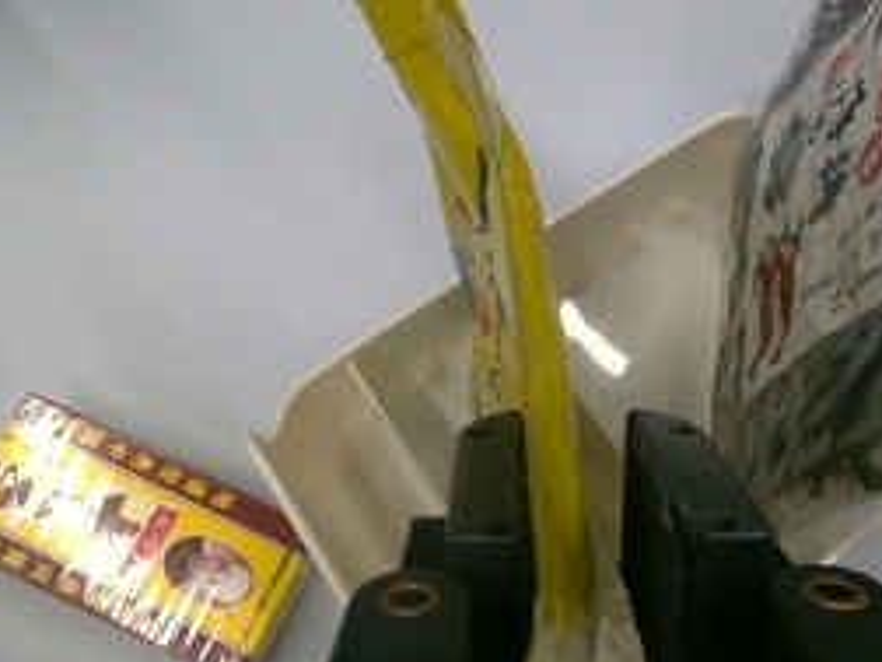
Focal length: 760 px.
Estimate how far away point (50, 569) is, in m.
0.261
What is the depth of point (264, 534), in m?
0.268
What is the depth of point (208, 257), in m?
0.321
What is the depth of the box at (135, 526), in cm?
25.2
